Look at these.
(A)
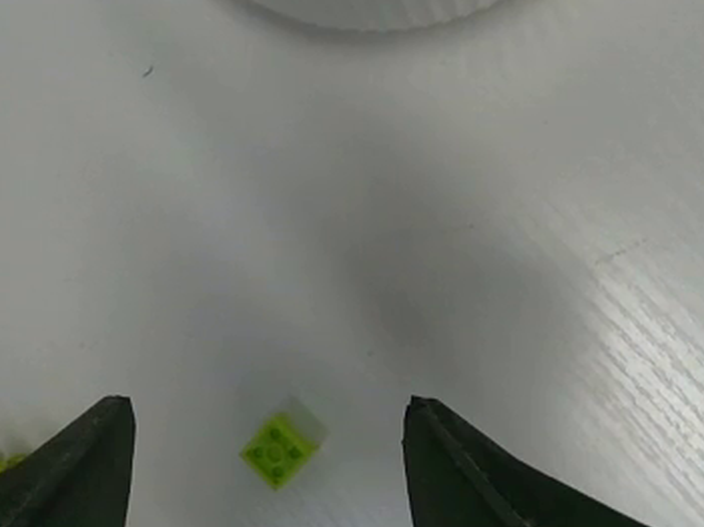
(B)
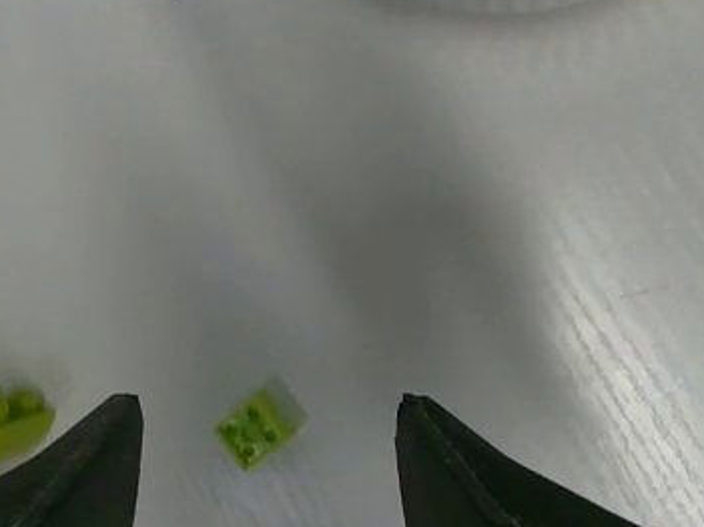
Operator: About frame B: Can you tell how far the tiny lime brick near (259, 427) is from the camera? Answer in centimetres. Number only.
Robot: 21.9
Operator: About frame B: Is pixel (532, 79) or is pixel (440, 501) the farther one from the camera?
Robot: pixel (532, 79)
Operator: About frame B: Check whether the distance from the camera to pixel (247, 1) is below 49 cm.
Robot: yes
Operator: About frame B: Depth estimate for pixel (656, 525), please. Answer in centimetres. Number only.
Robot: 21.3
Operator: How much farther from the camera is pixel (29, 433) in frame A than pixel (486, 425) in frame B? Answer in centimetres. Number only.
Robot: 3.9
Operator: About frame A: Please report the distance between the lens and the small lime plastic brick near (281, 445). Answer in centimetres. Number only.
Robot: 23.0
